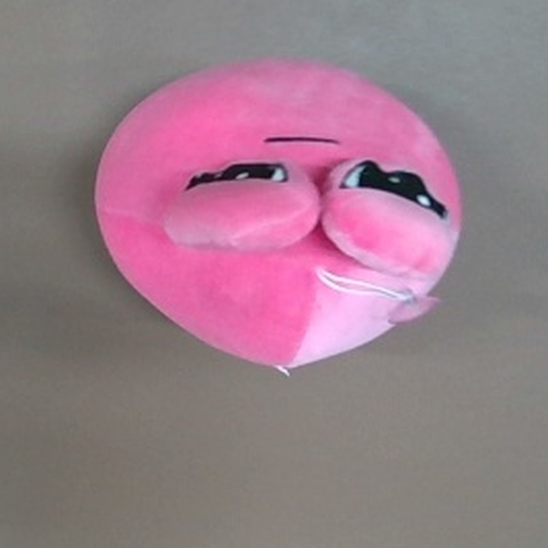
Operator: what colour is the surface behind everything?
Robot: Greyish brown
Operator: Judging by the image, how wide do you think the toy near column 274, row 210 is?
Robot: 0.170 metres
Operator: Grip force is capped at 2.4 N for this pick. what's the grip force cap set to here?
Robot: 2.4 N
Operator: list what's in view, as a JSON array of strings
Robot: ["pink plush toy", "grey-brown surface"]
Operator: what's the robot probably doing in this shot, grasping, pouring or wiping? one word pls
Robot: Grasping
